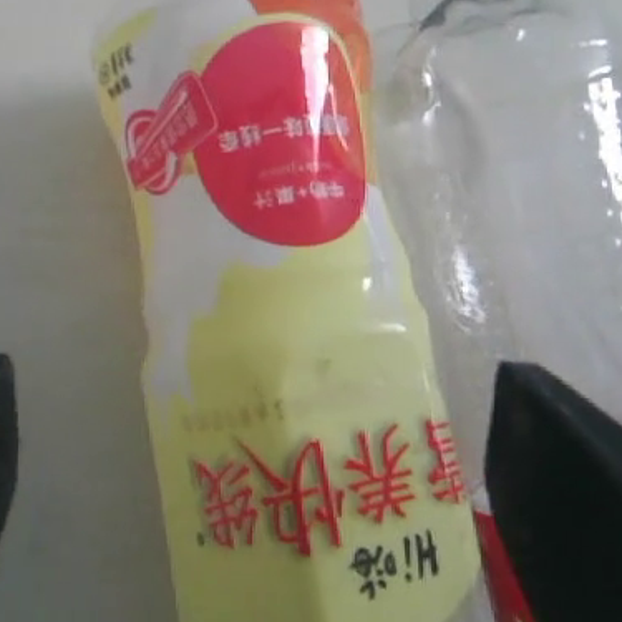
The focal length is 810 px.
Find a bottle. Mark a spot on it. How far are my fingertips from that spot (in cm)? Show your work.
Where the fingertips would meet: pixel (265, 419), depth ≈ 12.0 cm
Bottle: pixel (317, 511), depth ≈ 13.7 cm
Ahead = object depth − fingertip depth = 13.7 − 12.0 = 1.7 cm
Right of the fingertips ≈ 0.9 cm
Down from the fingertips ≈ 2.0 cm
Total distance = √(ahead² + right² + down²) = √(1.7² + 0.9² + 2.0²) = 2.8 cm
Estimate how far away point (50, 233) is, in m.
0.205
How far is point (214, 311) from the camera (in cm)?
15.0
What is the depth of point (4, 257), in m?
0.202
